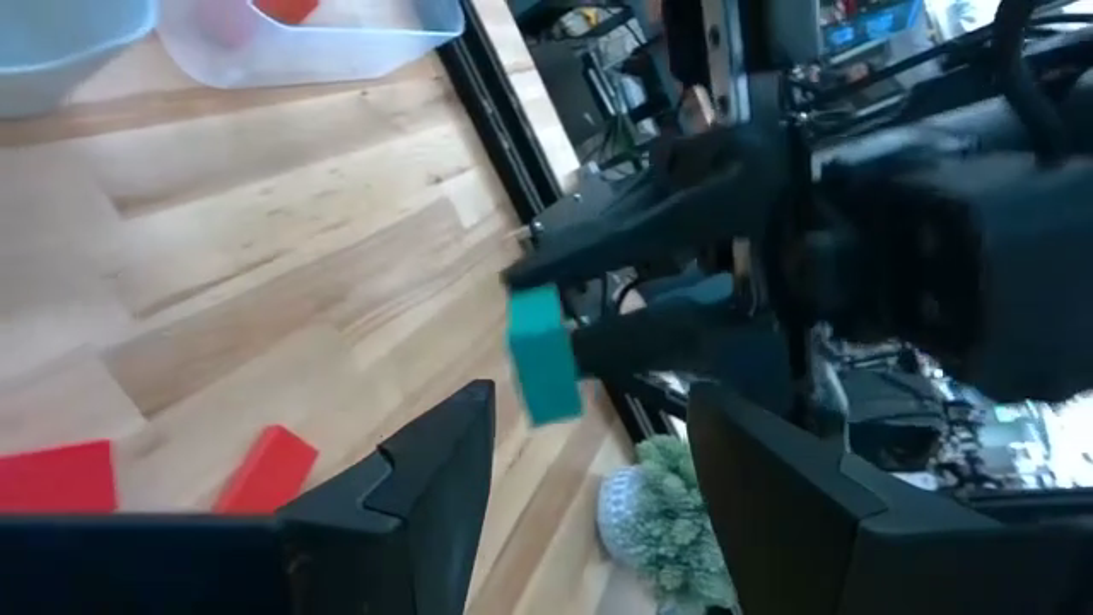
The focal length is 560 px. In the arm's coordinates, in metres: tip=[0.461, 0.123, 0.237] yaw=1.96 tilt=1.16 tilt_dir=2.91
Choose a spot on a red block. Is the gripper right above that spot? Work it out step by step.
Red block: at (267, 479)
Where the gripper would land: (125, 519)
Offset right in the image ≈ 0.052 m
Offset up in the image ≈ 0.025 m
Image right, in the arm's axes = (cos(yaw), sin(yaw)) = (cos(1.96), sin(1.96)) = (-0.379, 0.925)
Image up, in the arm's axes = (-sin(yaw), cos(yaw)) = (-0.925, -0.379)
Move = offset right * image right + offset up * image up = 0.052 * (-0.379, 0.925) + 0.025 * (-0.925, -0.379) = (-0.043, 0.039) m
Target = tip + move = (0.461, 0.123) + (-0.043, 0.039) = (0.418, 0.162) m
Distance to move = sqrt((-0.043)^2 + 0.039^2) = 0.058 m
Lined up (within 0.02 m)? 0.058 >= 0.02, so no
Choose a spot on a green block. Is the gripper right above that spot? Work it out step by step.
Green block: at (540, 351)
Where the gripper would land: (125, 519)
Offset right in the image ≈ 0.009 m
Offset up in the image ≈ 0.022 m
Image right, in the arm's axes = (cos(yaw), sin(yaw)) = (cos(1.96), sin(1.96)) = (-0.379, 0.925)
Image up, in the arm's axes = (-sin(yaw), cos(yaw)) = (-0.925, -0.379)
Move = offset right * image right + offset up * image up = 0.009 * (-0.379, 0.925) + 0.022 * (-0.925, -0.379) = (-0.024, 0.000) m
Target = tip + move = (0.461, 0.123) + (-0.024, 0.000) = (0.437, 0.123) m
Distance to move = sqrt((-0.024)^2 + 0.000^2) = 0.024 m
Lined up (within 0.02 m)? 0.024 >= 0.02, so no
